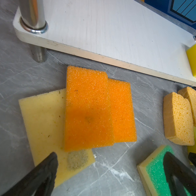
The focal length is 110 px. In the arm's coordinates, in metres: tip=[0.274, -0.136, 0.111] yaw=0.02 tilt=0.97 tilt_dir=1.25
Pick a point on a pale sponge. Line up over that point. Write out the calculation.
Pale sponge: pixel (43, 122)
Where the gripper would land: (86, 155)
Gap right in the picture ≈ -0.062 m
Gap up in the picture ≈ 0.039 m
Picture right, in the arm's axes = (cos(yaw), sin(yaw)) = (cos(0.02), sin(0.02)) = (1.000, 0.020)
Picture up, in the arm's axes = (-sin(yaw), cos(yaw)) = (-0.020, 1.000)
Move = gap right × picture right + gap up × picture up = -0.062 × (1.000, 0.020) + 0.039 × (-0.020, 1.000) = (-0.063, 0.038) m
Target = tip + move = (0.274, -0.136) + (-0.063, 0.038) = (0.211, -0.098) m
Length of the move = √((-0.063)² + 0.038²) = 0.074 m
Lined up before moving (within 0.02 m)? 0.074 ≥ 0.02, so no
